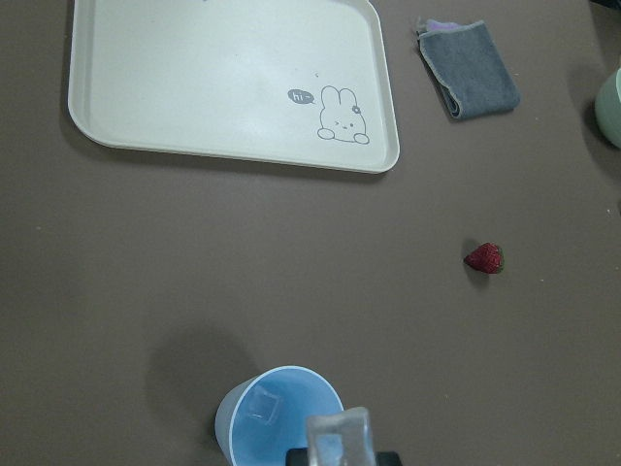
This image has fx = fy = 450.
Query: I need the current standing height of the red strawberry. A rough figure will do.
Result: 28 mm.
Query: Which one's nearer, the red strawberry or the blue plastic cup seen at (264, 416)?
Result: The blue plastic cup.
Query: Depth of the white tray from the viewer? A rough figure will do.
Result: 451 mm.
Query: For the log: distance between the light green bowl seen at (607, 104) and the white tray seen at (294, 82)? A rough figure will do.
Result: 467 mm.
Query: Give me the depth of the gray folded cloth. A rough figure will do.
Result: 558 mm.
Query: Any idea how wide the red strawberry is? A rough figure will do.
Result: 33 mm.
